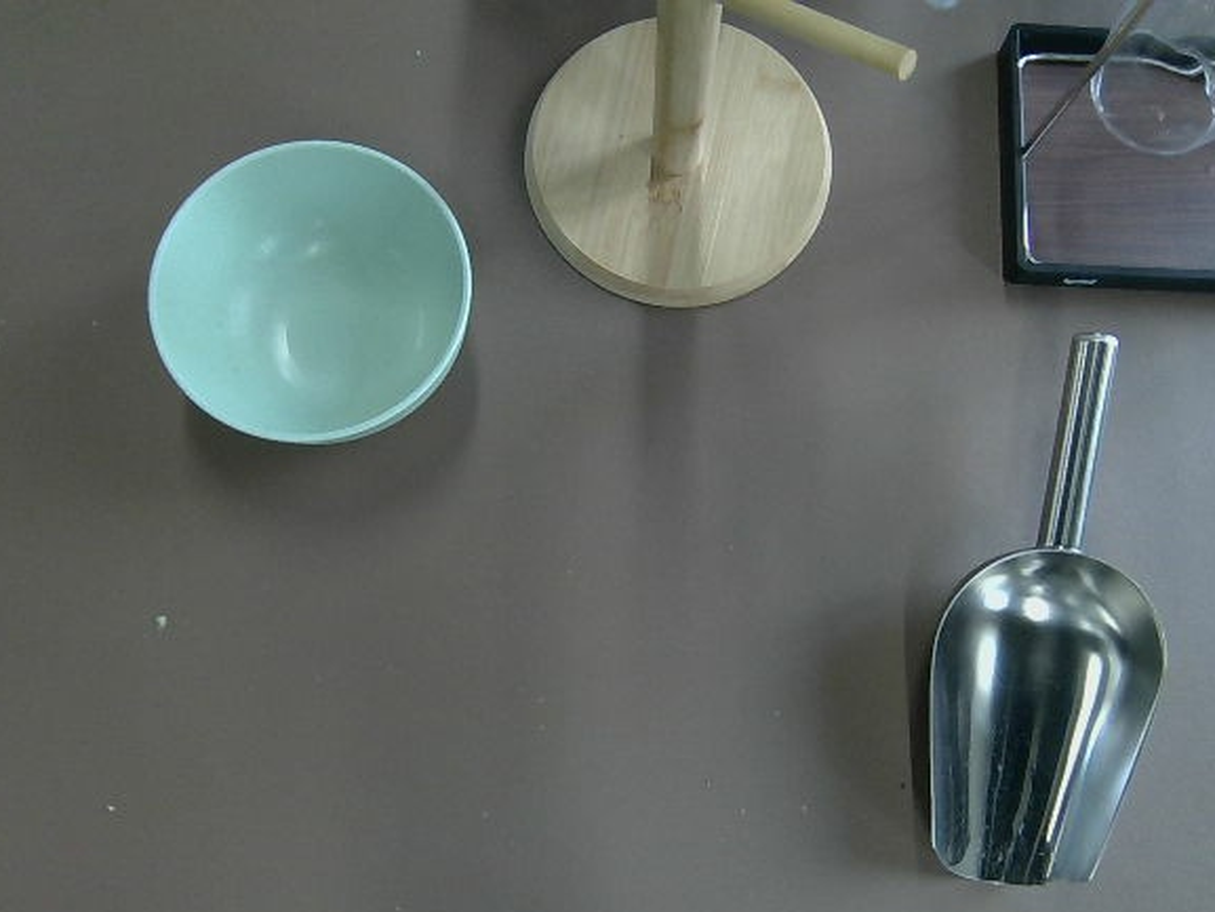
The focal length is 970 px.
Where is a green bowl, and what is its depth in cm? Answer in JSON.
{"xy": [308, 285], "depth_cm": 45.3}
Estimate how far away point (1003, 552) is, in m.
0.453
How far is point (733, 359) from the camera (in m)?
0.468
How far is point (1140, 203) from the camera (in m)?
0.482
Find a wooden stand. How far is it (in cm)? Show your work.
Pixel: (679, 146)
Edges: (574, 57), (783, 266)
Span in the image = sqrt((783 - 574)**2 + (266 - 57)**2) = 296 px
Actual span ~ 14.7 cm
Distance = focal length * actual span / span in the image = 970 * 14.7 / 296 = 48.2 cm
